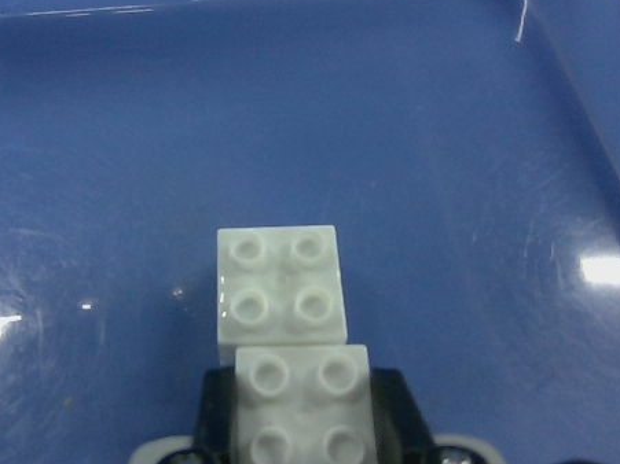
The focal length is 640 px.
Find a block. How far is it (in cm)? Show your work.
Position in the image: (278, 279)
Edge pixels: (218, 297), (339, 283)
Size in the image = √((339 − 218)² + (297 − 283)²) = 122 px
Physical size ≈ 3.1 cm
Depth = focal length × physical size / size in the image = 640 × 3.1 / 122 = 16.3 cm
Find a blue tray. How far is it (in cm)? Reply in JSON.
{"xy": [440, 73], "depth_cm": 22.9}
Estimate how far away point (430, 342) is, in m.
0.174
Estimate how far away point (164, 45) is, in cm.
23.5
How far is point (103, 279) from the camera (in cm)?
18.4
